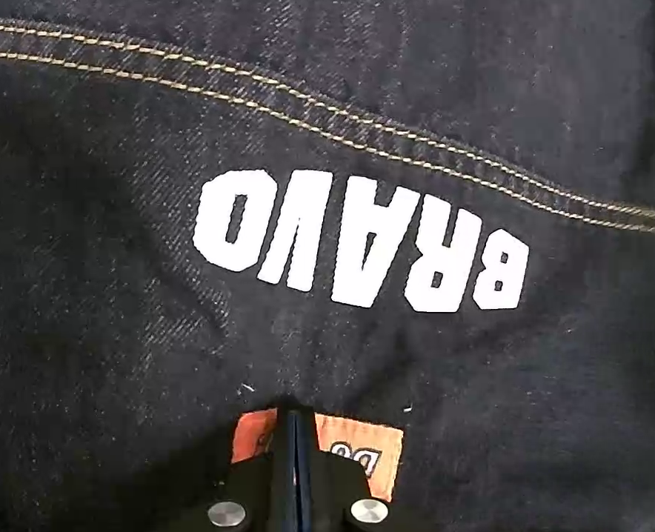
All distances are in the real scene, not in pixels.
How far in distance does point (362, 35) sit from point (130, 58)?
0.07 m

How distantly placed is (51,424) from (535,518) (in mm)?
159

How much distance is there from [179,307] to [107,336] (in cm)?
1.9

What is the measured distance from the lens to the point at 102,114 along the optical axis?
9.6 cm

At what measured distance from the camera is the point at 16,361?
87 mm

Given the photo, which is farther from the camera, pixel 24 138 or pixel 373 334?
pixel 373 334

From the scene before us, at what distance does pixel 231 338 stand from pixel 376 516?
0.188 ft

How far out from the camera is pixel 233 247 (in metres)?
0.11

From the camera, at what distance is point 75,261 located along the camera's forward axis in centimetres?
9.4

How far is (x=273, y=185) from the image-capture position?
11.2 centimetres

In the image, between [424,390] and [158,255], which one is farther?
[424,390]

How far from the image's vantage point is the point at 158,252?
0.10m

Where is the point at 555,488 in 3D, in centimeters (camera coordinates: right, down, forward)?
(8.7, 7.9, 13.9)

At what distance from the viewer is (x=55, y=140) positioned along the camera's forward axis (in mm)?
93

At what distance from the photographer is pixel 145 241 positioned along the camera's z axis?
0.10m

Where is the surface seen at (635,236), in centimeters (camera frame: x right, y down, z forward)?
(13.5, -1.6, 16.6)

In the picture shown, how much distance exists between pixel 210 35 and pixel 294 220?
0.176 ft

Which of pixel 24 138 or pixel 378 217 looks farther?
pixel 378 217

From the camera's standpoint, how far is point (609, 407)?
0.15 meters

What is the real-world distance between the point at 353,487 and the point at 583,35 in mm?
198

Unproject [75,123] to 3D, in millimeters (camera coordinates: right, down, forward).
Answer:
(-59, -36, 94)
